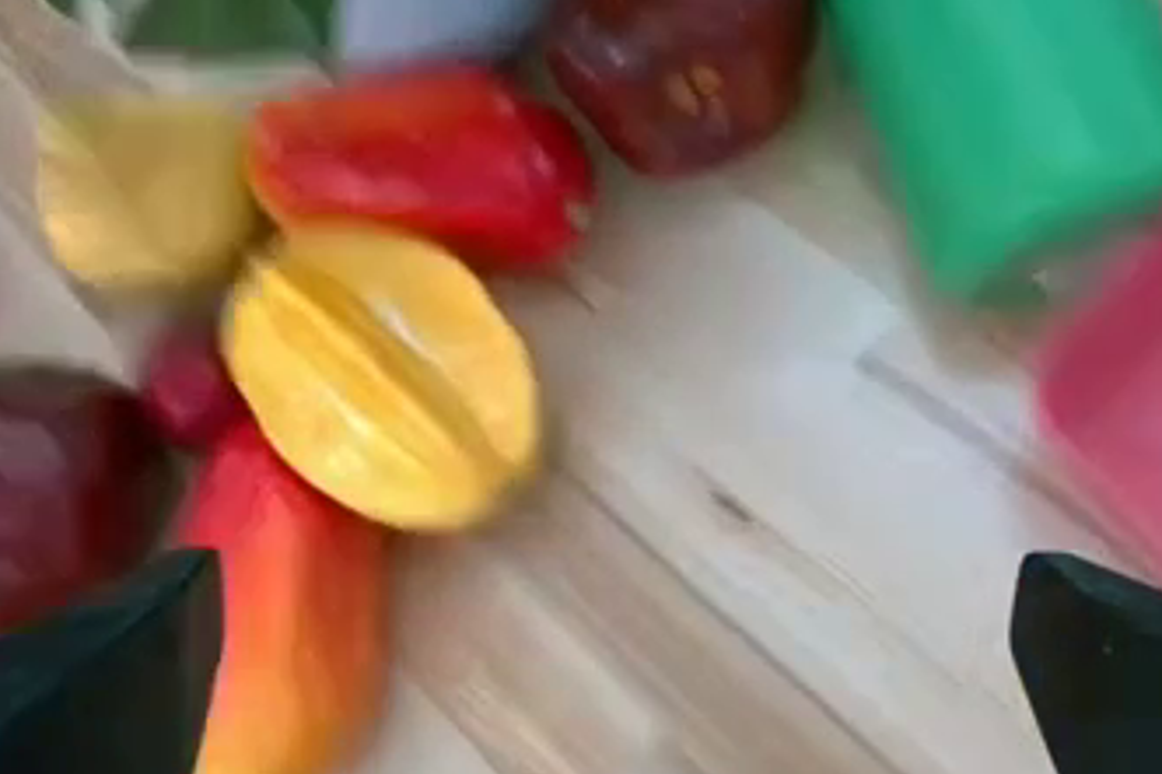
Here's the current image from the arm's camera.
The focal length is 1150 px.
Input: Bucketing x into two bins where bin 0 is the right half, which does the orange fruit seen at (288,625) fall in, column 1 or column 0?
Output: Column 1
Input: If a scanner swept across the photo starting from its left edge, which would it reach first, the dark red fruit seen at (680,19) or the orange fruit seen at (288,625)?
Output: The orange fruit
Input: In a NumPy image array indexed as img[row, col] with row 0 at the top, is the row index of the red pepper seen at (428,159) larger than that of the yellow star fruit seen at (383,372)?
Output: No
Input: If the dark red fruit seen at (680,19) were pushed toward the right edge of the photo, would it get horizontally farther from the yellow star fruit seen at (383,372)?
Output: Yes
